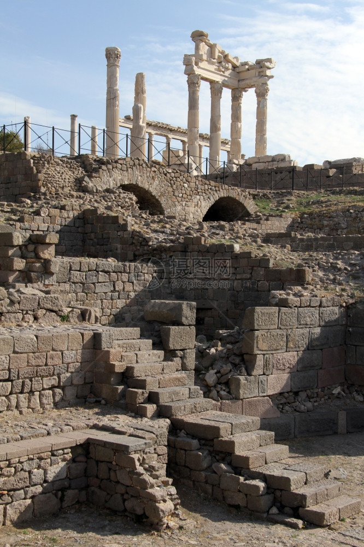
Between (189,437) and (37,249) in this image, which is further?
(37,249)

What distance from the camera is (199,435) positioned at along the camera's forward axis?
334 inches

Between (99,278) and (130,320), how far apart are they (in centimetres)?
109

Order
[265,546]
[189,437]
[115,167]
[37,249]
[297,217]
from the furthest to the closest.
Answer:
1. [297,217]
2. [115,167]
3. [37,249]
4. [189,437]
5. [265,546]

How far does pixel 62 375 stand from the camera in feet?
28.9

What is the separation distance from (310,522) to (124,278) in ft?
23.3

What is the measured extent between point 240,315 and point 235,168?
20.2 meters

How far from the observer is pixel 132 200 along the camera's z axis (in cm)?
1991

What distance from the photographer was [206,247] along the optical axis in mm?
14609

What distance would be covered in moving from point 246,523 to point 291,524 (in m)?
0.51

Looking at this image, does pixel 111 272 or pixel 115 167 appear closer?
pixel 111 272

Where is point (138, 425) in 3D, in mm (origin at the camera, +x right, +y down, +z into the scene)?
(-553, 1913, 8203)

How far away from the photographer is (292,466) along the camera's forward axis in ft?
26.8

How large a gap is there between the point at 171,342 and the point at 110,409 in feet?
5.34

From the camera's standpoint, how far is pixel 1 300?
9953 millimetres

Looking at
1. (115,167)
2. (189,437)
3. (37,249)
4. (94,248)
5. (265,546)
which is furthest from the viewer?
(115,167)

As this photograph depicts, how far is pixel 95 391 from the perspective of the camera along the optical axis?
30.1 feet

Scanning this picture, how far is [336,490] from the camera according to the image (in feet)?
26.2

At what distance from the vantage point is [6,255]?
37.0 feet

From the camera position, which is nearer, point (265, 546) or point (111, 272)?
point (265, 546)

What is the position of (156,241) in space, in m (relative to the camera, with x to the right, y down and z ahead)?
(-0.61, -0.77, 15.70)

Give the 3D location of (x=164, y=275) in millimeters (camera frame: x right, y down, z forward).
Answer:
(-398, 55, 14609)

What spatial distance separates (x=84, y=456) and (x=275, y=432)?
442cm
